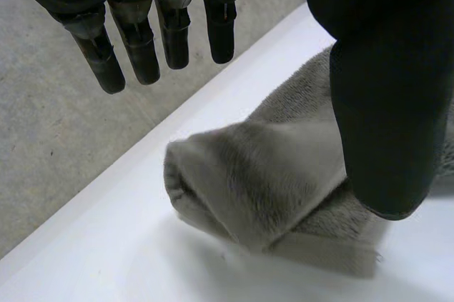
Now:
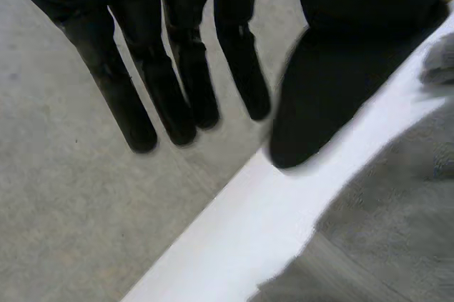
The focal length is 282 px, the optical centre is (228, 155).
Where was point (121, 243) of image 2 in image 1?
[49, 162]
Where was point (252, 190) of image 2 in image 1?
[190, 119]
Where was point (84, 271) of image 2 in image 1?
[6, 187]
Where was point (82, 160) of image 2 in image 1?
[3, 66]
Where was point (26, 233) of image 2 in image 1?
out of view
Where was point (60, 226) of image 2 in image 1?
out of view
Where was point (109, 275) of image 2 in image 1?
[34, 193]
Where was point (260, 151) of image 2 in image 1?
[207, 86]
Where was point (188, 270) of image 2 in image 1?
[116, 188]
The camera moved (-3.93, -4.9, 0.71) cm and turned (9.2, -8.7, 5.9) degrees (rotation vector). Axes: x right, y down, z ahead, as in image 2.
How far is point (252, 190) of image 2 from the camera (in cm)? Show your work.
Match in image 1: (190, 119)
Lens distortion: small
With the camera's turn undone = (190, 119) rotated by (-9.2, 8.7, -5.9) degrees = (232, 166)
Disparity in y = 166 - 190 = -24 px
Pixels from centre = 166 - 155 = 11 px
Depth = (focal length * move down - pixels from centre * move ahead) / disparity = (282 * (-4.9) - 11 * 0.71) / (-24) = (-1381.8 - 7.81) / (-24) = -1389.61 / (-24) = 57.9 cm
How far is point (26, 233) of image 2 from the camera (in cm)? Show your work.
Match in image 1: out of view, so can't triangulate
Estimated depth ≈ 55.2 cm
